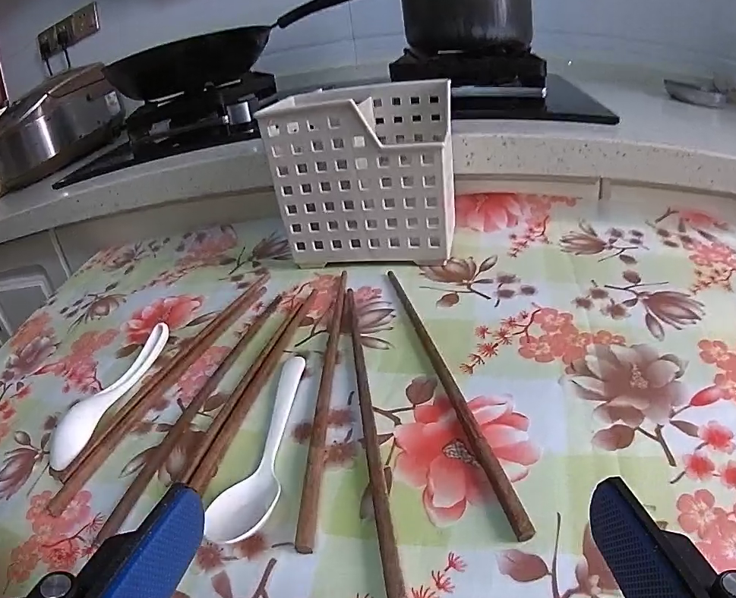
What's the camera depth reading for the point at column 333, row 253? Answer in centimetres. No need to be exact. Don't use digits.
Forty-one centimetres.

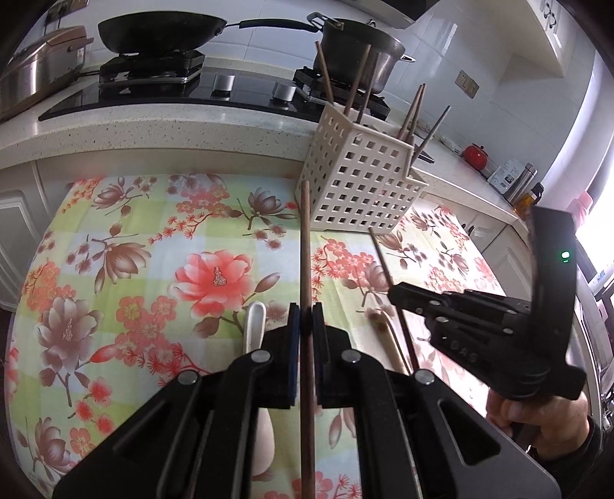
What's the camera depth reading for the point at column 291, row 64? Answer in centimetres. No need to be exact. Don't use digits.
Sixty-two centimetres.

